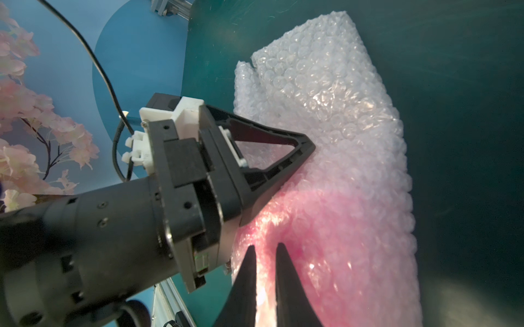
Compute the distance along the gripper's forward axis from the finger tips to the squishy bubble wrap seen at 315,223. 17 millimetres
left or right to line up w/ the squishy bubble wrap seen at 315,223? Right
In the end effector frame, what up/down move lines me up with the squishy bubble wrap seen at 315,223? Up 8 millimetres
